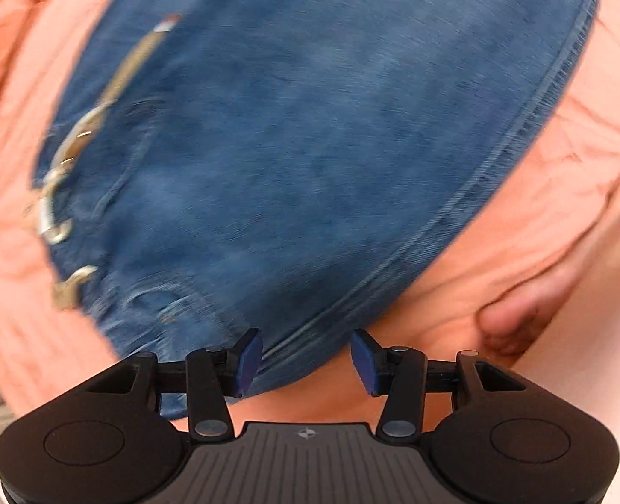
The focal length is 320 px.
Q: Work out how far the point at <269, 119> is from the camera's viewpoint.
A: The point at <269, 119> lies at roughly 166 millimetres from the camera.
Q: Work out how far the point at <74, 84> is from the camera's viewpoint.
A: The point at <74, 84> lies at roughly 235 millimetres from the camera.
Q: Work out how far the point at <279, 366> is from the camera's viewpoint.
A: The point at <279, 366> lies at roughly 188 millimetres from the camera.
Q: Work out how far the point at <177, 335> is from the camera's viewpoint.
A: The point at <177, 335> lies at roughly 187 millimetres from the camera.
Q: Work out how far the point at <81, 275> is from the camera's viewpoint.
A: The point at <81, 275> lies at roughly 207 millimetres from the camera.
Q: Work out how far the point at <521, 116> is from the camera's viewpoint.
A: The point at <521, 116> lies at roughly 131 millimetres from the camera.
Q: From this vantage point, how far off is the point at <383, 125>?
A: The distance from the camera to the point at <383, 125> is 151 millimetres.
